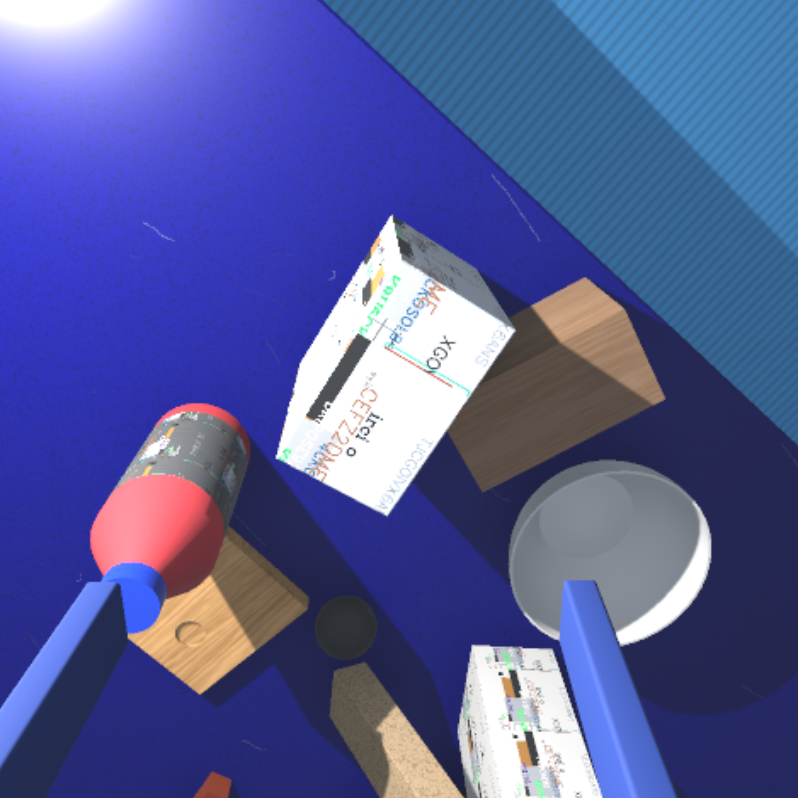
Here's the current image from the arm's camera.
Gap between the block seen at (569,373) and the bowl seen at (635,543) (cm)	3
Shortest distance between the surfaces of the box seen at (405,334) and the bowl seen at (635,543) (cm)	10
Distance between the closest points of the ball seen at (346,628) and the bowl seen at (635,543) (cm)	10
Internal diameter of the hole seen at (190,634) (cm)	2
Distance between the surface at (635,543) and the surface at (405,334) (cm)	28
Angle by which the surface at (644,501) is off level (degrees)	49
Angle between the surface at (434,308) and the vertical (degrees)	90
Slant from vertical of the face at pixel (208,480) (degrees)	0
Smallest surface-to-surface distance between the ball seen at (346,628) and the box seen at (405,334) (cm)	13
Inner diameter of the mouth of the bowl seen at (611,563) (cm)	12
